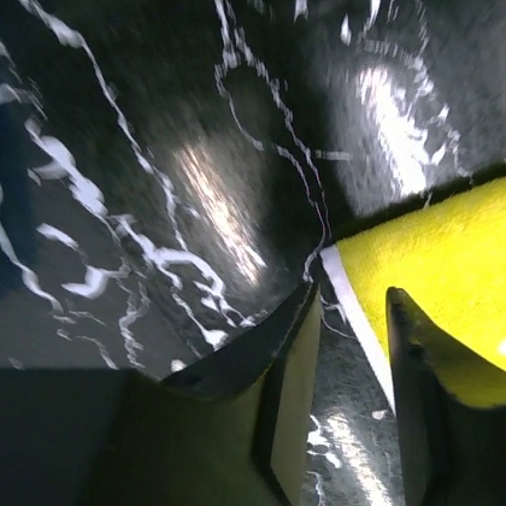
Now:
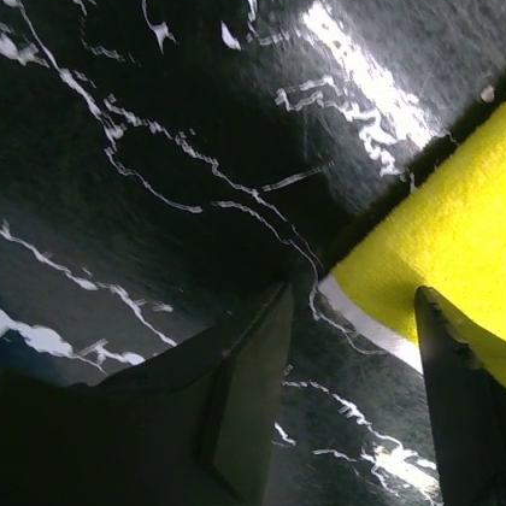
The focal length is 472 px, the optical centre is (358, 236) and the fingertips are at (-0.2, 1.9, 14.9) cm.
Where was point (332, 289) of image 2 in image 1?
[330, 258]
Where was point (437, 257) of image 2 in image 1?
[427, 265]
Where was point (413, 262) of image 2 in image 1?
[407, 259]
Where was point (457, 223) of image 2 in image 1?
[451, 243]
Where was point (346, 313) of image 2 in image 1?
[332, 283]
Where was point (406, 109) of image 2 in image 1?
[448, 142]
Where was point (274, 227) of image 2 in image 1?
[309, 186]
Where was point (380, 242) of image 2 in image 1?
[386, 233]
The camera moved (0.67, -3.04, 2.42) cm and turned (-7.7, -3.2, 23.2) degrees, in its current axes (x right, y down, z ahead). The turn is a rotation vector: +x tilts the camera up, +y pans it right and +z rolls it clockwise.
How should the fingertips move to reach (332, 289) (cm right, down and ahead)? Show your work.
Match in image 1: (330, 258)
Lens distortion: small
Without the rotation = (330, 258) rotated by (7.7, 3.2, -23.2) degrees = (354, 200)
Shift in y = 200 - 289 = -89 px
Pixels from centre = 200 - 236 = -36 px
Depth = (focal length × move down - pixels from centre × move ahead) / shift = (472 × (-3.04) - (-36) × 2.42) / (-89) = (-1434.88 - (-87.12)) / (-89) = -1347.76 / (-89) = 15.1 cm
Right of the camera = (x - centre x) × depth / focal length = (332 - 358) × 15.1 / 472 = -0.8 cm
Down from the camera = (y - centre y) × depth / focal length = (289 - 236) × 15.1 / 472 = 1.7 cm
Offset = (right, down, depth) - fingertips = (-0.8, 1.7, 15.1) - (-0.2, 1.9, 14.9) = (-0.6, -0.2, 0.2) cm
Would closing now pinch that exact spot? yes
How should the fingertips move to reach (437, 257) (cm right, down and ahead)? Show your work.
Match in image 1: (427, 265)
Lens distortion: small
Without the rotation = (427, 265) rotated by (7.7, 3.2, -23.2) degrees = (447, 168)
Shift in y = 168 - 257 = -89 px
Pixels from centre = 168 - 236 = -68 px
Depth = (focal length × move down - pixels from centre × move ahead) / shift = (472 × (-3.04) - (-68) × 2.42) / (-89) = (-1434.88 - (-164.56)) / (-89) = -1270.32 / (-89) = 14.3 cm
Right of the camera = (x - centre x) × depth / focal length = (437 - 358) × 14.3 / 472 = 2.4 cm
Down from the camera = (y - centre y) × depth / focal length = (257 - 236) × 14.3 / 472 = 0.6 cm
Offset = (right, down, depth) - fingertips = (2.4, 0.6, 14.3) - (-0.2, 1.9, 14.9) = (2.6, -1.3, -0.6) cm
Would closing now pinch that exact spot? maybe
